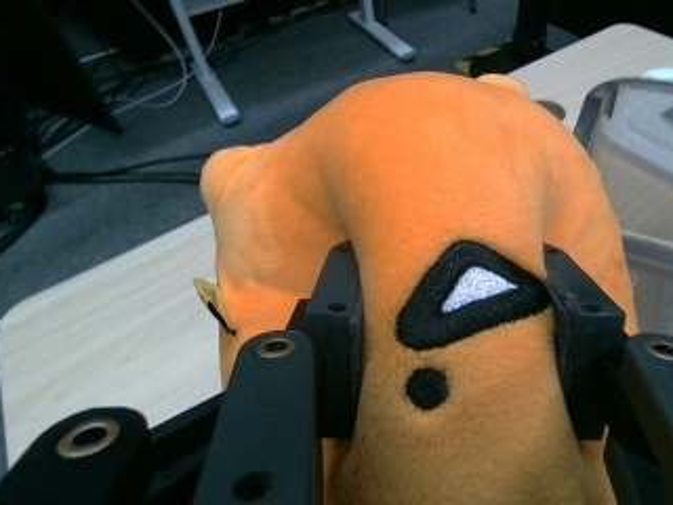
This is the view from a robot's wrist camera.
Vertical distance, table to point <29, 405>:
0 cm.
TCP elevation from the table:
21 cm.
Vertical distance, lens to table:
30 cm.
